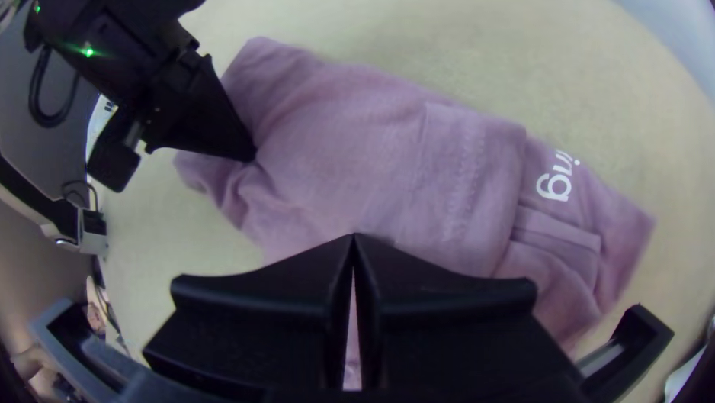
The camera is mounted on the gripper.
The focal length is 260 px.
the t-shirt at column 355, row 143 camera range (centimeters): 12.5
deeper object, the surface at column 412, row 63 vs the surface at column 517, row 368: surface at column 412, row 63
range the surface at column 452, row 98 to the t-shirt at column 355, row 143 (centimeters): 7.2
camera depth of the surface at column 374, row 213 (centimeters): 11.4
